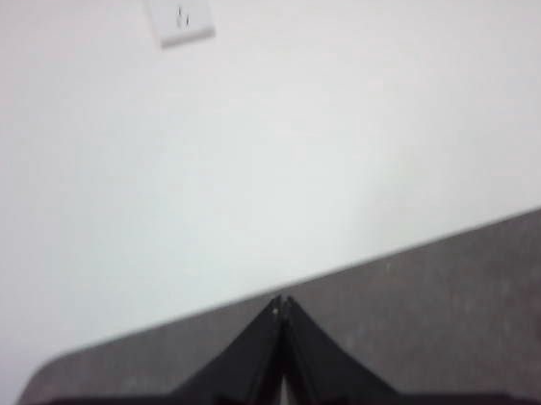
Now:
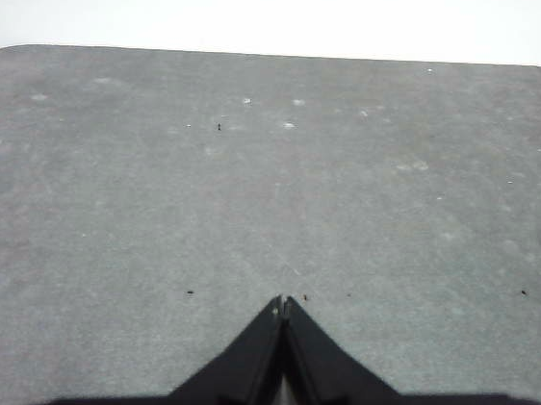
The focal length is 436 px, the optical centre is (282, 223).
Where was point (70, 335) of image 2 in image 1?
out of view
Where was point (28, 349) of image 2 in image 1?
out of view
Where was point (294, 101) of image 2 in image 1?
hidden
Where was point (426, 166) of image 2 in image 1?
hidden
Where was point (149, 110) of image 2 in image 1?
out of view
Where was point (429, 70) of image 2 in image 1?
[383, 271]
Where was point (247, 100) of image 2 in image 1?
hidden
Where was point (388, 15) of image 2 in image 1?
[335, 240]
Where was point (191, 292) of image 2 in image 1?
out of view
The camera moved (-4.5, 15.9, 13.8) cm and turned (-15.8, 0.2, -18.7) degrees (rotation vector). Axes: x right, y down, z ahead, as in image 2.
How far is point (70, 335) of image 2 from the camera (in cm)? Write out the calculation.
Same point in image 1: out of view, so can't triangulate
Depth ~ 24.2 cm
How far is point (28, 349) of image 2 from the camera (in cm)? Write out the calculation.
Same point in image 1: out of view, so can't triangulate
Depth ~ 23.2 cm
